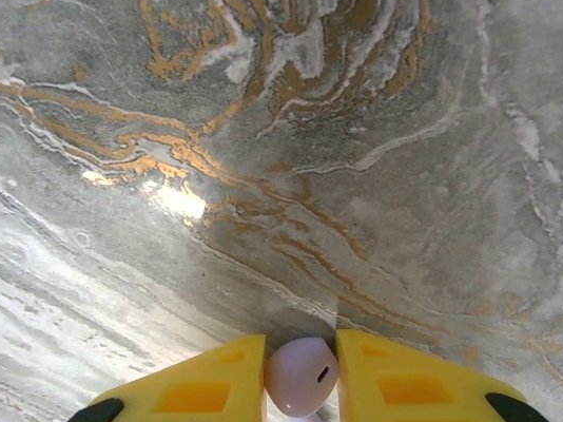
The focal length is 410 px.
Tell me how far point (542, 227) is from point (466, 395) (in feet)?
0.116

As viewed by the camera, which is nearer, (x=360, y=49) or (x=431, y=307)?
(x=360, y=49)

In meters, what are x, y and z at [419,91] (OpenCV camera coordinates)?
(0.023, -0.020, 0.068)

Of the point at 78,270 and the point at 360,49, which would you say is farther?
the point at 78,270

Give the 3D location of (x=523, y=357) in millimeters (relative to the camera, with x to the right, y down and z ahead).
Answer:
(54, 32, 90)

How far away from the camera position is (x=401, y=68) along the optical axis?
2.61 inches

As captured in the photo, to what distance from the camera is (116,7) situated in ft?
0.221

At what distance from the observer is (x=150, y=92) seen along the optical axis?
0.073 meters

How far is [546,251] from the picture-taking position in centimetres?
7.8

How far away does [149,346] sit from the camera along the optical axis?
100 millimetres

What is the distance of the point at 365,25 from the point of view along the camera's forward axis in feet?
0.210

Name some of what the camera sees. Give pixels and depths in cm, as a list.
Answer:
- earbud [303, 377]: 8.6 cm

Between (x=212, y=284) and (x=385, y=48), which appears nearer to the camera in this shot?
(x=385, y=48)

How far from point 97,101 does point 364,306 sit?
0.066 m

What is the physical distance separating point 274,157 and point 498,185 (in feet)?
0.135

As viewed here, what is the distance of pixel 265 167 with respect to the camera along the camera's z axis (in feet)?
0.252

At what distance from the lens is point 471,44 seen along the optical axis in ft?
0.208
